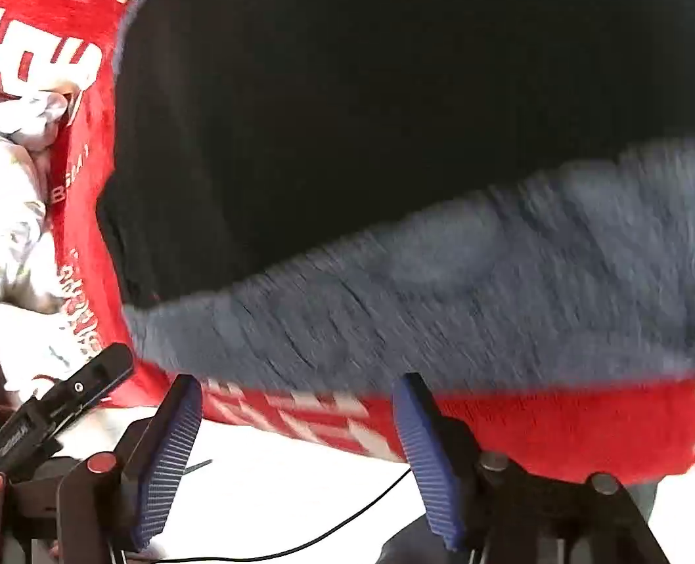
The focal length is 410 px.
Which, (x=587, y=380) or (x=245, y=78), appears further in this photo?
(x=245, y=78)

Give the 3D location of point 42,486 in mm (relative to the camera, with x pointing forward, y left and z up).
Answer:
(62, 65, -46)

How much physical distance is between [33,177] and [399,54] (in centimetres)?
62.2

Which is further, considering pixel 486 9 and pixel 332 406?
pixel 332 406

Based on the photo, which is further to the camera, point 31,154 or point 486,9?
point 31,154

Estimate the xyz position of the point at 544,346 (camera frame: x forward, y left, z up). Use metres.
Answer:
(0.118, -0.064, -0.020)

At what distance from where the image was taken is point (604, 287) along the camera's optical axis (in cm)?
10.1

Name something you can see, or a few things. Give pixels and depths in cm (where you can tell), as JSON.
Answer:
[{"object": "thin black cable", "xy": [307, 545]}, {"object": "pants", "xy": [405, 62], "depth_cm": 12.3}]

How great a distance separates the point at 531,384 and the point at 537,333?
0.065ft

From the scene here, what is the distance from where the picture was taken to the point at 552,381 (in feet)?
0.394

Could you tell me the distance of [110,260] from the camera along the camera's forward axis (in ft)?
1.397

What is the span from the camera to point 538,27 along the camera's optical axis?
92mm

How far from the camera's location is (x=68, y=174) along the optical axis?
20.60 inches

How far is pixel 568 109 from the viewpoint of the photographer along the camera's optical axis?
0.308 ft

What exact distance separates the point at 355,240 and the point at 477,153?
0.193 feet

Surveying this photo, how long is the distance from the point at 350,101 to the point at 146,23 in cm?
29.3

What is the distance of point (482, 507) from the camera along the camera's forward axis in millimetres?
68

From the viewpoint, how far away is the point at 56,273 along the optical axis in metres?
0.572
